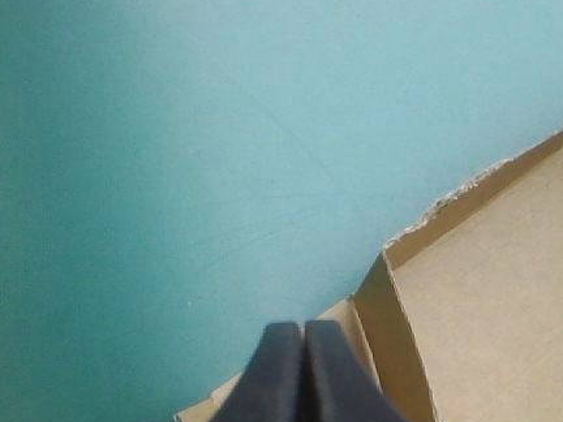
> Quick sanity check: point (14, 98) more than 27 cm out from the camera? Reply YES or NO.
YES
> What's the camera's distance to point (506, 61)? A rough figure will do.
44 cm
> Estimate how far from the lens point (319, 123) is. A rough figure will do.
42 cm
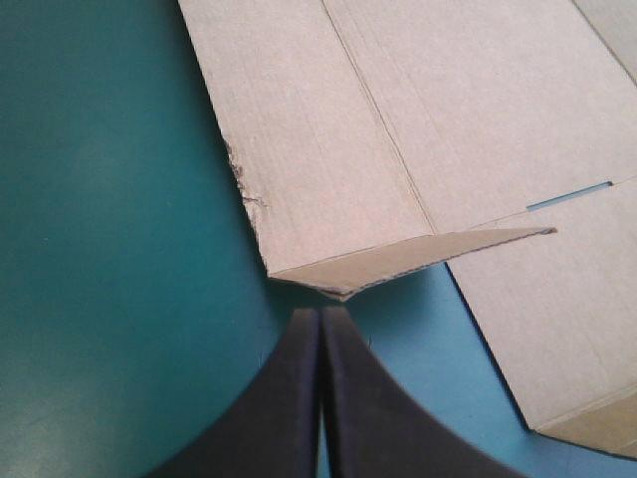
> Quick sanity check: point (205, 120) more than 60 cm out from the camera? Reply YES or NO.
NO
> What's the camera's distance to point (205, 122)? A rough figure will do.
27 cm
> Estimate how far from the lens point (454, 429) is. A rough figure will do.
22 cm
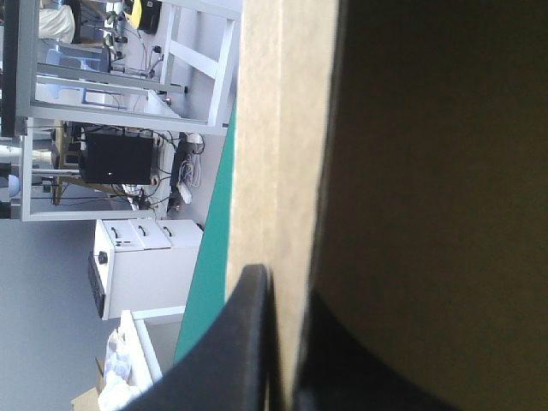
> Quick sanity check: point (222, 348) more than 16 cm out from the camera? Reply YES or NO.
NO
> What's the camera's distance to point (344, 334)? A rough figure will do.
8 cm
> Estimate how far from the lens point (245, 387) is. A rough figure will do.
6 cm
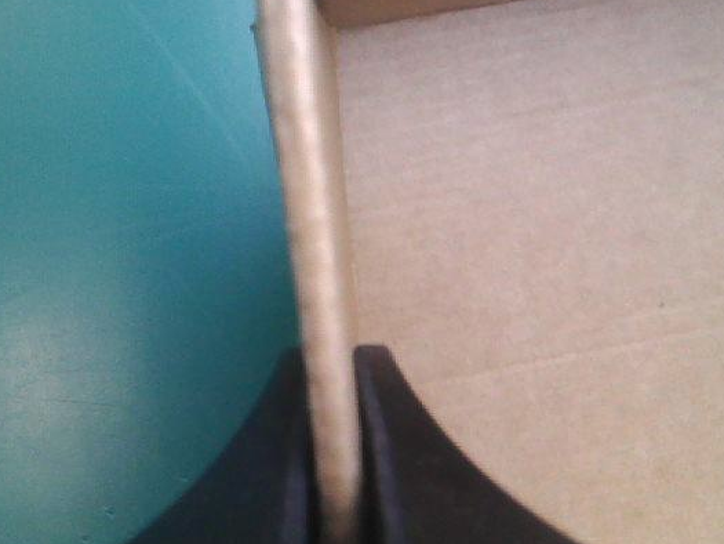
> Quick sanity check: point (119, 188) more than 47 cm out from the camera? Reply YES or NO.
NO
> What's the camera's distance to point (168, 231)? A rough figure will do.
25 cm
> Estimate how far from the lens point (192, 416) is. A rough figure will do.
26 cm
